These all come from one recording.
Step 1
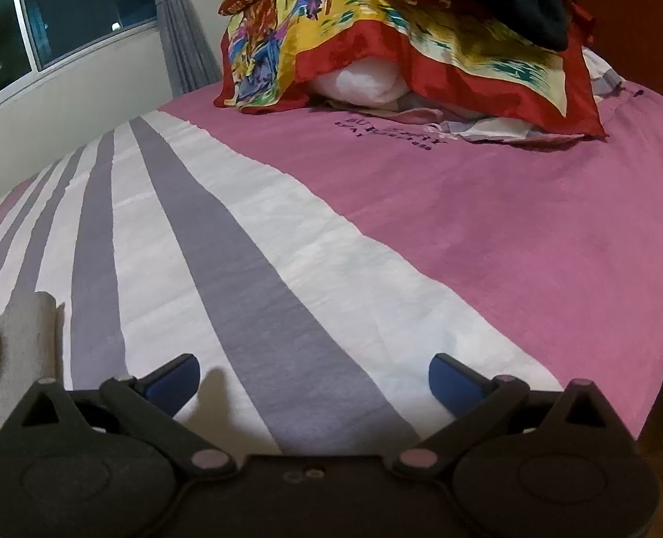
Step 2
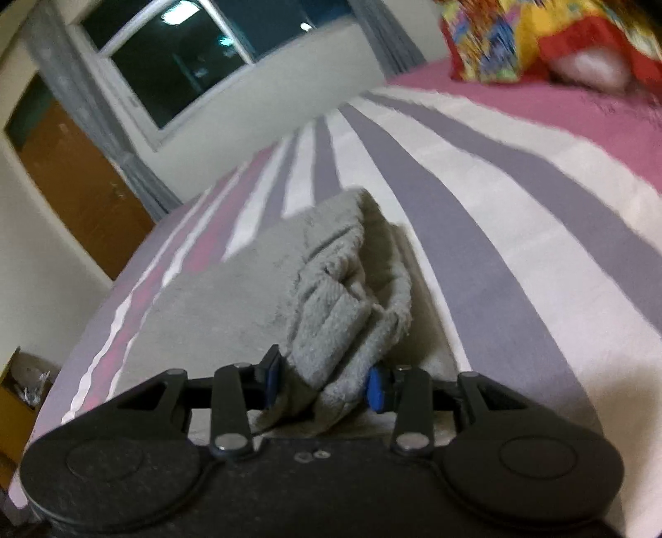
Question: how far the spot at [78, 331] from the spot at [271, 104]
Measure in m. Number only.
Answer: 2.316

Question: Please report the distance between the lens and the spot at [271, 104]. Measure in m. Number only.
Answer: 1.744

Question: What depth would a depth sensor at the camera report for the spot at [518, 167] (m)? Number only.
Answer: 0.233

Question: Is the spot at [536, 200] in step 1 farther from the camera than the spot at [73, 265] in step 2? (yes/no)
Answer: no

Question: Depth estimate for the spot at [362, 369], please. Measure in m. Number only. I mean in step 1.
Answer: 0.143

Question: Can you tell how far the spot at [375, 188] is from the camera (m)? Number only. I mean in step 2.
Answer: 0.347

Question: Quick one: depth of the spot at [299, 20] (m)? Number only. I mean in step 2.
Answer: 1.449

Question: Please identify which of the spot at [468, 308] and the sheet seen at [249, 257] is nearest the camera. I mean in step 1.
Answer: spot at [468, 308]

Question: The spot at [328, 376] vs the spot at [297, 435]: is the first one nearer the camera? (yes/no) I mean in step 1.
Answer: no

